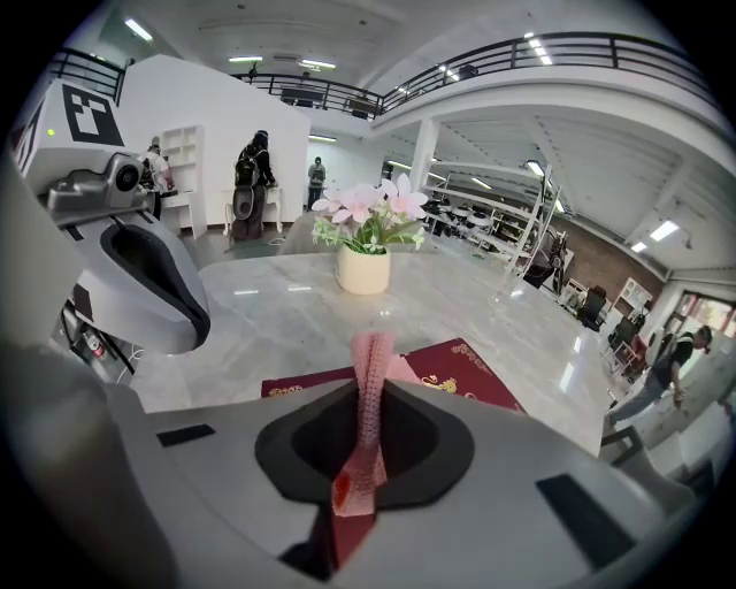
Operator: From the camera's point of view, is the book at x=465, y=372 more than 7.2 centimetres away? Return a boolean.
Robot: True
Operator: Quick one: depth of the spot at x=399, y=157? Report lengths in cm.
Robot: Depth: 426.6 centimetres.
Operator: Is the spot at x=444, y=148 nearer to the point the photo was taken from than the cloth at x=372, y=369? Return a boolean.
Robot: False
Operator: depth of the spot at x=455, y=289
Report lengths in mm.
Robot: Roughly 425 millimetres.
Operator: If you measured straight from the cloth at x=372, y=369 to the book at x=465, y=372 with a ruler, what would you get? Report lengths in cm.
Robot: About 12.3 centimetres.
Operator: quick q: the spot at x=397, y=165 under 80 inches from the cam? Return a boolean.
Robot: False
